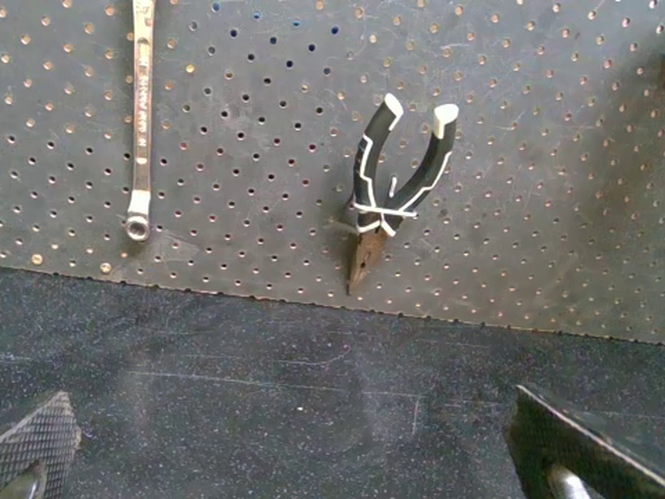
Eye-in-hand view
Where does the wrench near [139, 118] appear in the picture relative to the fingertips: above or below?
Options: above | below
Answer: above
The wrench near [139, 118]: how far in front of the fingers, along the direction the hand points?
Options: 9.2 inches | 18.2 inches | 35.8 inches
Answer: 9.2 inches
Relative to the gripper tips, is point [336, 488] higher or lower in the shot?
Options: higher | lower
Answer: lower
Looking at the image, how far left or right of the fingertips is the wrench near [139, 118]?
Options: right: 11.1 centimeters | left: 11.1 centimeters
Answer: left: 11.1 centimeters
